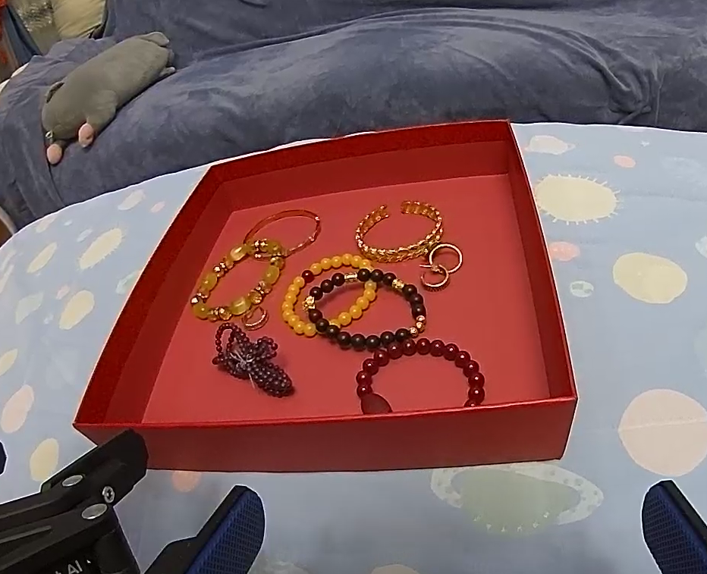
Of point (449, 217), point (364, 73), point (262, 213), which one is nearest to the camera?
point (449, 217)

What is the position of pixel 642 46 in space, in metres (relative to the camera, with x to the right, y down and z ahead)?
(0.511, -0.492, 0.694)

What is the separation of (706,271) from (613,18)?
36.11 inches

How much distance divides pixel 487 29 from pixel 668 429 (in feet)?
2.86

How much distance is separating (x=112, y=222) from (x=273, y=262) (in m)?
0.28

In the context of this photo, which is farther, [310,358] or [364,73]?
[364,73]

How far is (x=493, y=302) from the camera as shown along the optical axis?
0.26 metres

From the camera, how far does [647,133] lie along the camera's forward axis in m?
0.37

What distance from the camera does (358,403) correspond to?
23.1 cm

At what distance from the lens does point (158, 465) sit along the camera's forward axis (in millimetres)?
229

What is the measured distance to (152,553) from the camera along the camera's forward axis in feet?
0.65

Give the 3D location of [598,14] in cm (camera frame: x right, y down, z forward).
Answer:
(51.5, -66.8, 86.1)

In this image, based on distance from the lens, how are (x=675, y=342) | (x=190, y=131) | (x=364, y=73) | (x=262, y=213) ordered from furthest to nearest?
1. (x=190, y=131)
2. (x=364, y=73)
3. (x=262, y=213)
4. (x=675, y=342)

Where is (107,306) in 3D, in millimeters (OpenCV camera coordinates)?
(-214, 9, 367)

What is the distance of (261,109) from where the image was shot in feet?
2.86

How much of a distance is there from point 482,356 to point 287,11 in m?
1.25

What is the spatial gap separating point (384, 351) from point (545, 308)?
0.289ft

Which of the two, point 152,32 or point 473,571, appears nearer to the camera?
point 473,571

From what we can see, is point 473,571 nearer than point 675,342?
Yes

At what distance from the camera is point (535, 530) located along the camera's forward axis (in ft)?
0.53

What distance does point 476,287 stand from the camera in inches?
10.54

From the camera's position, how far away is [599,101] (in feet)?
2.38

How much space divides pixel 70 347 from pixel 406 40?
2.634 feet
